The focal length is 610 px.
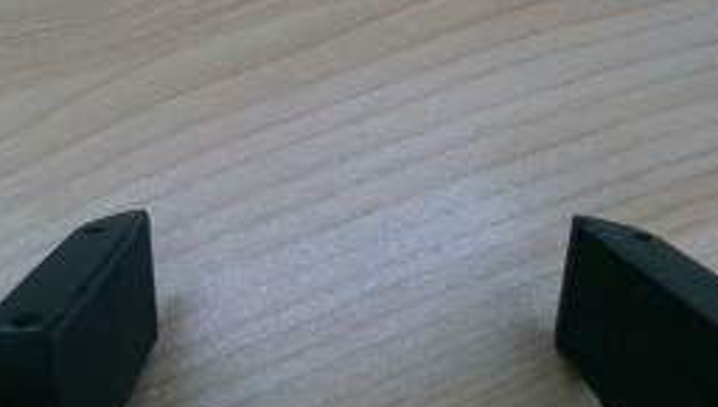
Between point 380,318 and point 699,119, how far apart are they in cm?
8.6

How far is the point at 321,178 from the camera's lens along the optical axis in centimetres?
12.4

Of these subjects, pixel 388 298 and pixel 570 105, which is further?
pixel 570 105

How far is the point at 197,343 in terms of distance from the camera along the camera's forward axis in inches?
4.15

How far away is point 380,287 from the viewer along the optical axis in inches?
4.50

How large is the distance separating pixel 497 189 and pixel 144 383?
7.8 centimetres

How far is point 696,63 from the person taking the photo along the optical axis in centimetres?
14.9

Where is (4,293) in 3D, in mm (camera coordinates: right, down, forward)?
(-65, 17, 106)

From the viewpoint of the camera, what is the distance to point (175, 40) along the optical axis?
13.8 centimetres

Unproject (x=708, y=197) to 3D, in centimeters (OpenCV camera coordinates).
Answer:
(7.1, -0.1, 13.1)

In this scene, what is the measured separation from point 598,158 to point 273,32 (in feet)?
0.252

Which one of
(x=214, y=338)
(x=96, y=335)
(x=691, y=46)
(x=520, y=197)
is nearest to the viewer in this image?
(x=96, y=335)

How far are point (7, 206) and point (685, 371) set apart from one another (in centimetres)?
11.5

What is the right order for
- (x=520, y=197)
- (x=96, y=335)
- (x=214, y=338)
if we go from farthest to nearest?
(x=520, y=197), (x=214, y=338), (x=96, y=335)

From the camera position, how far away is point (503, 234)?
122mm

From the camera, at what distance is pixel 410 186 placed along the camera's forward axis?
12.5 cm

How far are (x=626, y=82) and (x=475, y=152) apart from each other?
0.042 meters

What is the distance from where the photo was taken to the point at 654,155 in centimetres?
13.5

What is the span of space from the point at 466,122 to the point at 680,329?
0.074 m

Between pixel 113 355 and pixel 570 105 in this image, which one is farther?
pixel 570 105

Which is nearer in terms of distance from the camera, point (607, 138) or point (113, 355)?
point (113, 355)

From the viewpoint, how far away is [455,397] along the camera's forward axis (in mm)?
106

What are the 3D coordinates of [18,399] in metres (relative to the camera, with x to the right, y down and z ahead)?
(-0.037, 0.021, 0.062)
